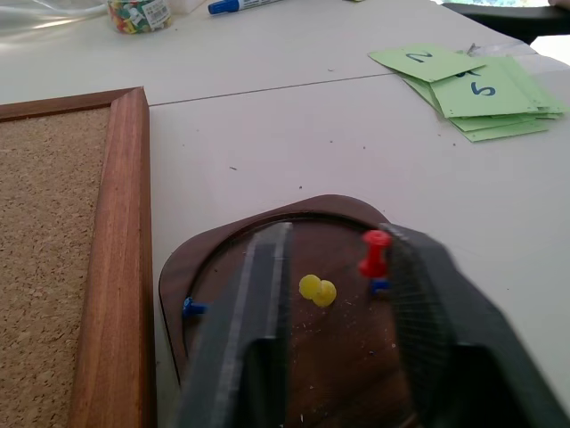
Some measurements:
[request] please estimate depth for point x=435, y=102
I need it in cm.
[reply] 24.1 centimetres
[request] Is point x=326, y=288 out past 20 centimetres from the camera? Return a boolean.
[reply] false
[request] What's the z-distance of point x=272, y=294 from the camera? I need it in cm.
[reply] 6.1 centimetres
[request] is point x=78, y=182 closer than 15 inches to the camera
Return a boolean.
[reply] true
